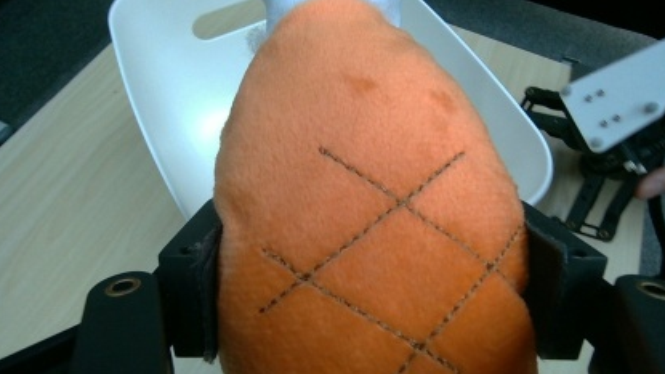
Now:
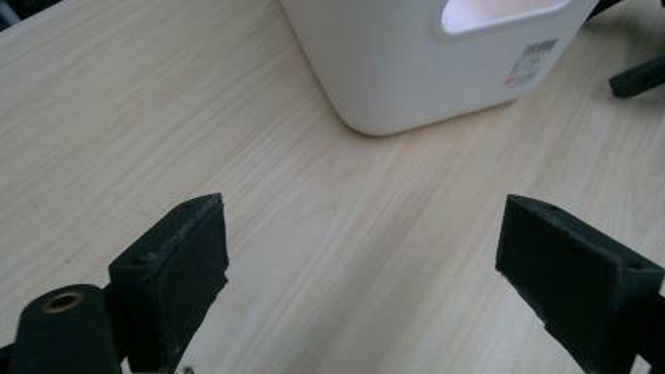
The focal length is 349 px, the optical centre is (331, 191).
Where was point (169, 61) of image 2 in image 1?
[102, 256]
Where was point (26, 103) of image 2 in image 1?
out of view
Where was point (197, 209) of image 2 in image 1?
on the gripper
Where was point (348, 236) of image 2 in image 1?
out of view
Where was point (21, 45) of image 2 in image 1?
out of view
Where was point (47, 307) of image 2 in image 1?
on the gripper
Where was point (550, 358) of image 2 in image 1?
out of view
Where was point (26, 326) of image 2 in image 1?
on the gripper
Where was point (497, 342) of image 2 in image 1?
out of view
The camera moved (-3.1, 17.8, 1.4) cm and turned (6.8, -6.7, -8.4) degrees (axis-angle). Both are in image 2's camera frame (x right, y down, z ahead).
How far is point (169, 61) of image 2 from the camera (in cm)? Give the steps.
Same point in image 1: (102, 256)
Lens distortion: small
Corrected for the turn = (102, 256) rotated by (-6.8, 6.7, 8.4) degrees = (143, 264)
Parallax in y = 264 - 61 = 203 px
Pixels from centre = 264 - 191 = 73 px
Depth = (focal length · move down - pixels from centre · move ahead) / parallax = (349 · 17.8 - 73 · 1.4) / 203 = (6212.2 - 102.2) / 203 = 6110 / 203 = 30.1 cm
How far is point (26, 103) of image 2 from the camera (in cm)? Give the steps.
Same point in image 1: out of view, so can't triangulate
Depth ≈ 27.7 cm
